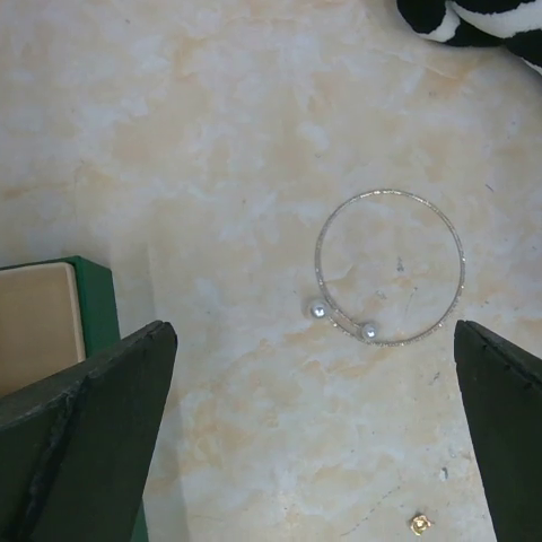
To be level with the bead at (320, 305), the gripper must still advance 11.7 centimeters.
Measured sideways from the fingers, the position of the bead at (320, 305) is 0.5 centimeters to the right.
